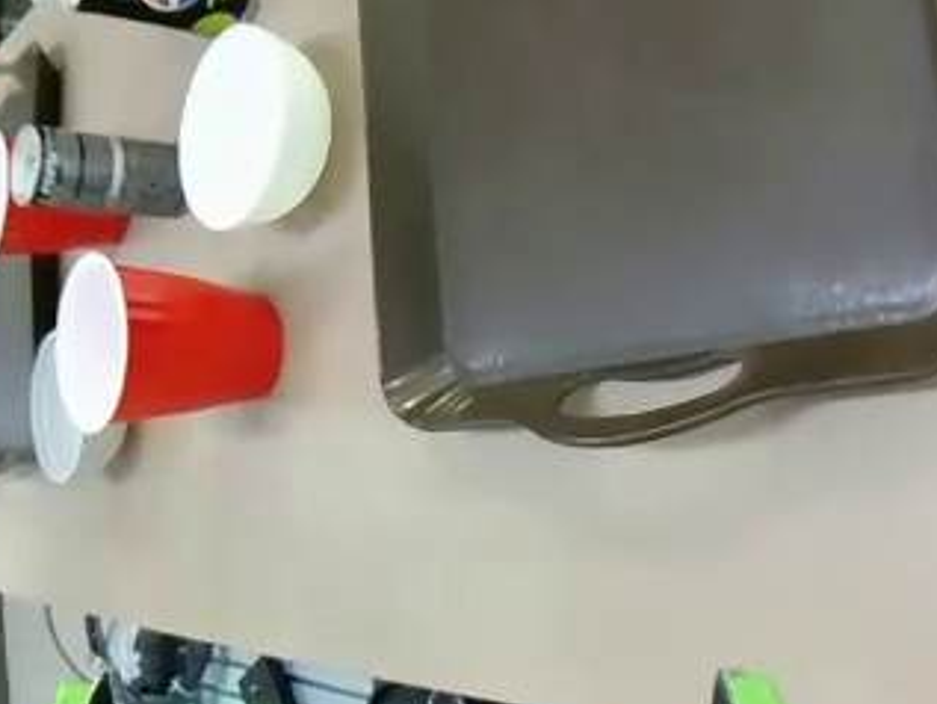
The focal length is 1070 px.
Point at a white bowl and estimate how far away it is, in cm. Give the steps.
Pixel: (258, 119)
Endpoints: (254, 25), (254, 223)
Apparent size = 223 - 25 = 198 px
True size ≈ 10.7 cm
Depth = focal length * true size / apparent size = 1070 * 10.7 / 198 = 57.8 cm
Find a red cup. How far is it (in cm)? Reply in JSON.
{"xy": [155, 344], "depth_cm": 54.7}
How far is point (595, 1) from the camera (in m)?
0.419
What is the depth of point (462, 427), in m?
0.451
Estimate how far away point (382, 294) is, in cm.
49.0
